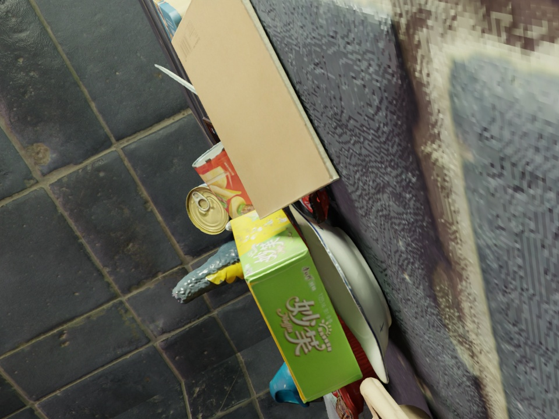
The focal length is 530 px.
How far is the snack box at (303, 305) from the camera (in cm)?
61.7
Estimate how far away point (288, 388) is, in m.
0.759
